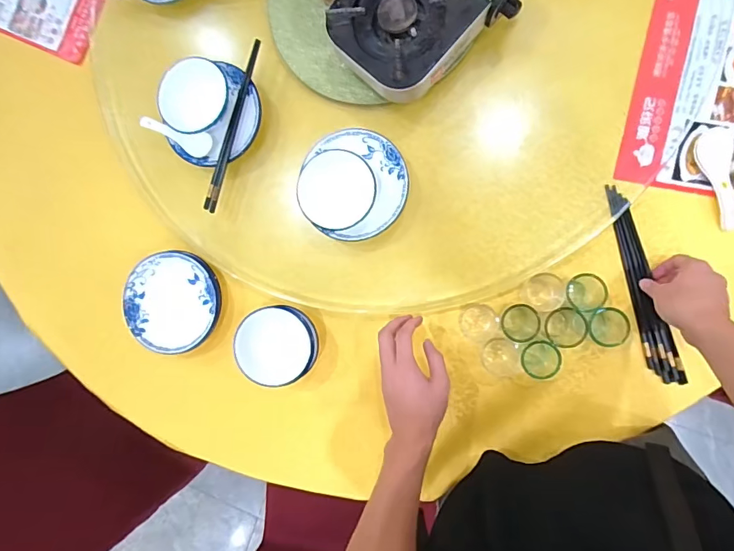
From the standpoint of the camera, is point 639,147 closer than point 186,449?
Yes

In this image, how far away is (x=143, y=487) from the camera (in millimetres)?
950

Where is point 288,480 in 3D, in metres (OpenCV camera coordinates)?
(-0.135, 0.355, 0.753)

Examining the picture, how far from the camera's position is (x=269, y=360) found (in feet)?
2.14

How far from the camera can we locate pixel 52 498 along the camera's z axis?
0.80 m

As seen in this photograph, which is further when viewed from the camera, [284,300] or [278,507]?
[278,507]

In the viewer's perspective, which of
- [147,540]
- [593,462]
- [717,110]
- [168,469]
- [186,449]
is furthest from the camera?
[147,540]

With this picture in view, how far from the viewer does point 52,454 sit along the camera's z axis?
0.81m

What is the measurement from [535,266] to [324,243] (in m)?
0.32

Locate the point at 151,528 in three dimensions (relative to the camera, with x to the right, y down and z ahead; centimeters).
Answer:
(-78.7, 92.5, 158.9)

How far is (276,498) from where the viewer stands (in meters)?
1.05

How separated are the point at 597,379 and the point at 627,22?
0.52 m

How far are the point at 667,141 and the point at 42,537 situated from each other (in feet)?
3.97

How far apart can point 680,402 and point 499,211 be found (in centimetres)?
37.0

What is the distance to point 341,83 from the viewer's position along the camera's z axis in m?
0.68

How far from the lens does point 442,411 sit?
1.759 ft

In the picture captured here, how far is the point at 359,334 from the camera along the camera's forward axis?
0.68m

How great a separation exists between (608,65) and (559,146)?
0.14m

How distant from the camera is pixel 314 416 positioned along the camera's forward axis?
0.72m

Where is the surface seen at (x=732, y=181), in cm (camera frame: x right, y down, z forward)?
(50.3, -12.9, 59.8)

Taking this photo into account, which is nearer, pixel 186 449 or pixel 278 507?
pixel 186 449

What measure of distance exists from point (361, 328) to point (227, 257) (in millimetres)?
255

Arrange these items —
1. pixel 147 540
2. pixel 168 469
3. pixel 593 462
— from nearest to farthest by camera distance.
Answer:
pixel 593 462
pixel 168 469
pixel 147 540
